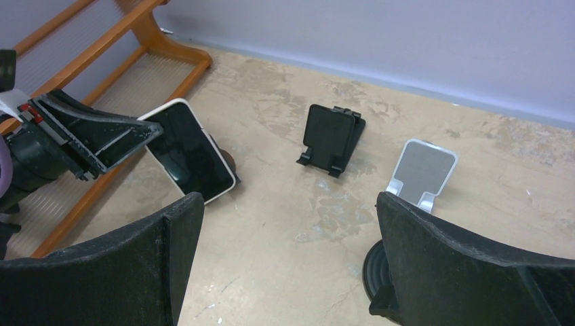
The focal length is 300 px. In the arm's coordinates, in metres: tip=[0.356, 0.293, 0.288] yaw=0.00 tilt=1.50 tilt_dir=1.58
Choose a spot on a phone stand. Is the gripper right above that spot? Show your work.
Phone stand: at (336, 125)
Where the gripper would land: (314, 301)
Offset right in the image: about 0.044 m
Offset up in the image: about 0.214 m
Image right, in the arm's axes = (cos(yaw), sin(yaw)) = (cos(0.00), sin(0.00)) = (1.000, 0.000)
Image up, in the arm's axes = (-sin(yaw), cos(yaw)) = (0.000, 1.000)
Move = offset right * image right + offset up * image up = 0.044 * (1.000, 0.000) + 0.214 * (0.000, 1.000) = (0.044, 0.214) m
New position = tip + move = (0.356, 0.293) + (0.044, 0.214) = (0.400, 0.507) m
Distance to move = sqrt(0.044^2 + 0.214^2) = 0.218 m
Lined up (within 0.02 m)? 0.218 >= 0.02, so no
